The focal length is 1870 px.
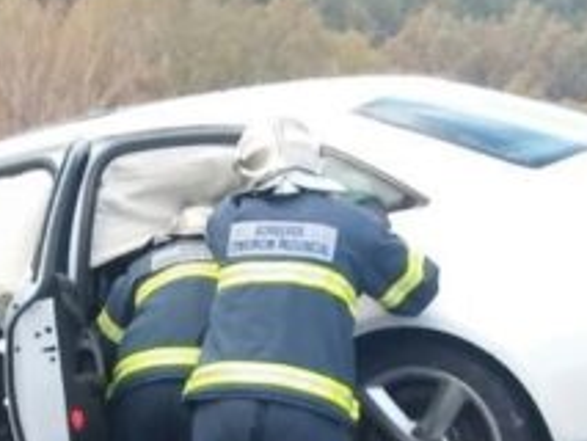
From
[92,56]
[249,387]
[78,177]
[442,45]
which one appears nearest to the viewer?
[249,387]

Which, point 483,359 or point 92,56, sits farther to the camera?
point 92,56

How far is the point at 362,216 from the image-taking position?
535cm

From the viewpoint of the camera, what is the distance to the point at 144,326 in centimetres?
572

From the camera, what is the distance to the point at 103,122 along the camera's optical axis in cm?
631

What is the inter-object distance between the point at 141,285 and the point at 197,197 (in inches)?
23.2

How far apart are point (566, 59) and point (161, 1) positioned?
27.7 meters

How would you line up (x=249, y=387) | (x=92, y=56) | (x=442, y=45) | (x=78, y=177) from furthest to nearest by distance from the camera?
(x=442, y=45) → (x=92, y=56) → (x=78, y=177) → (x=249, y=387)

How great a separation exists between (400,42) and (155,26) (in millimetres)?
34787

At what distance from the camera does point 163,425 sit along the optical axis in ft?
18.6

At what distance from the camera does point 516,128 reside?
6.01 meters

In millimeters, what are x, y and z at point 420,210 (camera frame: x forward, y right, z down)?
(5716, 382, -29)

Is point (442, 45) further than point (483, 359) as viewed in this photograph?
Yes

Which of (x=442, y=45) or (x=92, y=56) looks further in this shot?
(x=442, y=45)

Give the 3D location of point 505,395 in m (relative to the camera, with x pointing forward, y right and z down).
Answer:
(5.42, 0.60, 0.50)

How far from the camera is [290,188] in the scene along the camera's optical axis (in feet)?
17.8

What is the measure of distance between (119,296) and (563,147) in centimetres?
146

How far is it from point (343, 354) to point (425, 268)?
1.17ft

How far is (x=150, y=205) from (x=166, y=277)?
2.03 ft

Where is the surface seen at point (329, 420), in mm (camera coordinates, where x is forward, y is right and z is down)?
(5123, 96, 544)

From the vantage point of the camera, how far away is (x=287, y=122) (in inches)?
221

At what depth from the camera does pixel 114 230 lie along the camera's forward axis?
247 inches

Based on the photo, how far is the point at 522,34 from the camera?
79689mm
